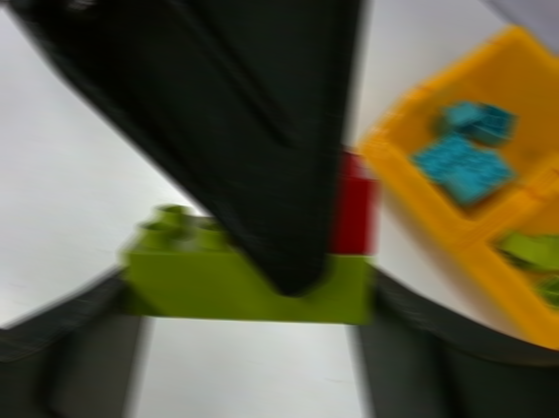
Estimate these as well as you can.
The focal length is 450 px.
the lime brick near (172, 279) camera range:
11.5 cm
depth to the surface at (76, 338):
8.4 cm
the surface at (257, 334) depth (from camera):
36.1 cm
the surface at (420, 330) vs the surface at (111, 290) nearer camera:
the surface at (420, 330)
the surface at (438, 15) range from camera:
50.9 cm
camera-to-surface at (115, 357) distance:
10.7 cm
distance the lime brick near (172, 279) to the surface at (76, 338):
3.4 cm
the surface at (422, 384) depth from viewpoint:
8.4 cm
